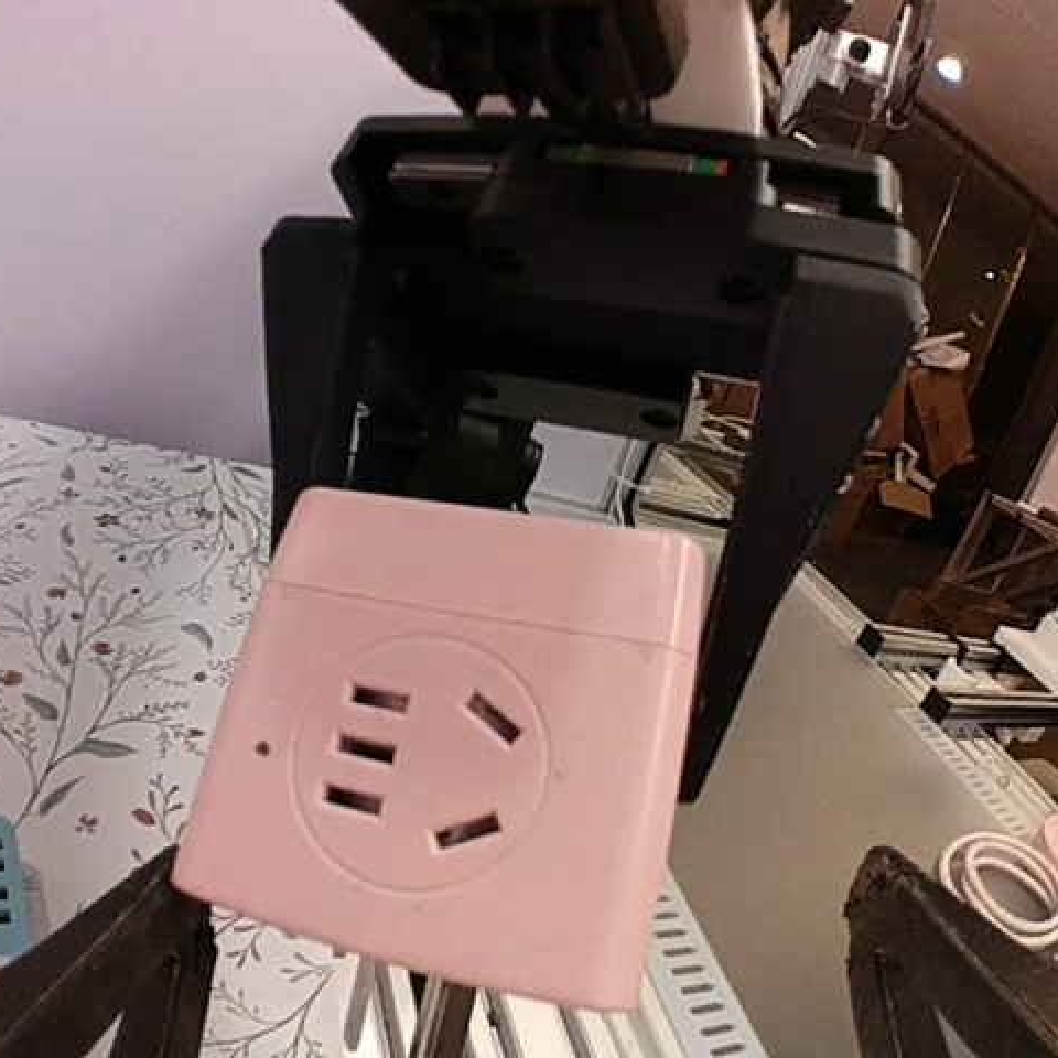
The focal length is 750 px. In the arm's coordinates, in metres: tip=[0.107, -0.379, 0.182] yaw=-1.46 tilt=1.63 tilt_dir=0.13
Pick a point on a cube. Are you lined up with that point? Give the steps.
Cube: at (450, 772)
Going straight down, the gripper lands at: (529, 906)
Gap right in the picture: about -0.016 m
Gap up in the picture: about -0.001 m
Picture right, in the arm's axes = (cos(yaw), sin(yaw)) = (cos(-1.46), sin(-1.46)) = (0.111, -0.994)
Picture up, in the arm's axes = (-sin(yaw), cos(yaw)) = (0.994, 0.111)
Move = gap right * picture right + gap up * picture up = -0.016 * (0.111, -0.994) + (-0.001) * (0.994, 0.111) = (-0.003, 0.016) m
Target = tip + move = (0.107, -0.379) + (-0.003, 0.016) = (0.104, -0.363) m
Length of the move = sqrt((-0.003)^2 + 0.016^2) = 0.016 m
Lined up (within 0.02 m)? 0.016 < 0.02, so yes
